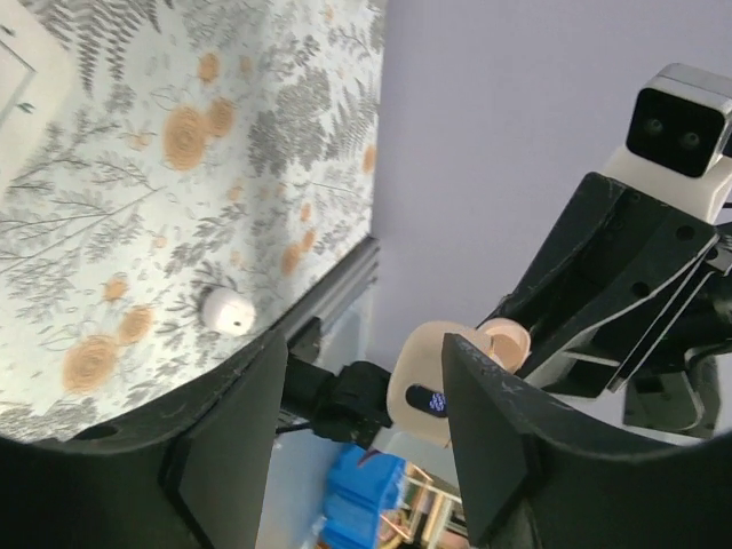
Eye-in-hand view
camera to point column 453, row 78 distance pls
Depth: 65.9 centimeters.
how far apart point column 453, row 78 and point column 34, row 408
That's roughly 59.3 centimeters.
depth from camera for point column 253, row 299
Approximately 50.9 centimeters.
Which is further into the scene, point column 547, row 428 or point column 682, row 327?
Point column 682, row 327 is farther.
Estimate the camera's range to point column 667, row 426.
The depth is 33.1 centimeters.
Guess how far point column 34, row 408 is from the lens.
The depth is 30.4 centimeters.
